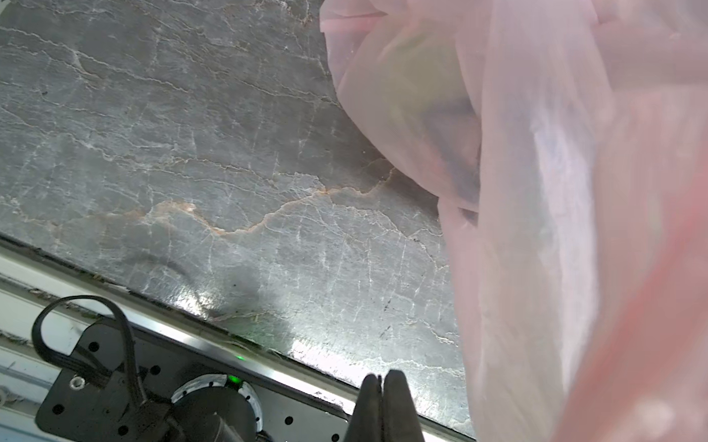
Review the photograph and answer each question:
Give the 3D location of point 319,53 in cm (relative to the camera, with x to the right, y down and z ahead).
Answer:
(-2.7, -12.8, 27.3)

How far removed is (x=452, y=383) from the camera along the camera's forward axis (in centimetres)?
30.8

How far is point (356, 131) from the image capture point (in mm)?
282

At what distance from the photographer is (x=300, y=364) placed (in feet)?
0.935

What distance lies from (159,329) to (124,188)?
3.80 inches

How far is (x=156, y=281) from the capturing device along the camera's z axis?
260 millimetres

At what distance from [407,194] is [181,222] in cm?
17.7

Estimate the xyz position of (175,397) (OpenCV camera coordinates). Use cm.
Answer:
(-12.4, 11.5, 25.7)

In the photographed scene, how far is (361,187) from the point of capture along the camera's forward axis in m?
0.284

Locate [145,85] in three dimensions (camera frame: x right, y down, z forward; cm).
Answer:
(-14.7, -9.1, 25.2)

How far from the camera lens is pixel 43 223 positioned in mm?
245

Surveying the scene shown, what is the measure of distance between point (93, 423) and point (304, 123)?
0.244m

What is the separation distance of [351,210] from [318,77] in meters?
0.105

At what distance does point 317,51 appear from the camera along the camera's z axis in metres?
0.272

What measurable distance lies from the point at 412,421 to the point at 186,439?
0.135 meters

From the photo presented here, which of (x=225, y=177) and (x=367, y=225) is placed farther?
(x=367, y=225)

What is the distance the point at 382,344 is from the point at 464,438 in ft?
0.390

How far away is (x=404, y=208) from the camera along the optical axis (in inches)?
11.50

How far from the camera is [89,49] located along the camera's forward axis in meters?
0.244

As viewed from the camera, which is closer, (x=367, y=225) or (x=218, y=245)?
(x=218, y=245)
